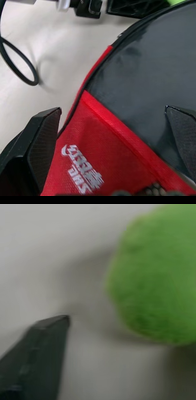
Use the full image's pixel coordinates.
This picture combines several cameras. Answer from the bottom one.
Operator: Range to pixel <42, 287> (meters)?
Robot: 0.113 meters
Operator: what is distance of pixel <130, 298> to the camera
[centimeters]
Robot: 8.1 centimeters
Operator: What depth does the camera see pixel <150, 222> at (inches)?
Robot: 3.1 inches
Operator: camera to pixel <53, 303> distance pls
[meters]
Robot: 0.110 meters
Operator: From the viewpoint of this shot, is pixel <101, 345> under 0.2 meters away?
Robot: yes
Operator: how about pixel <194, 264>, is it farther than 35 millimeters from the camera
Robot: yes
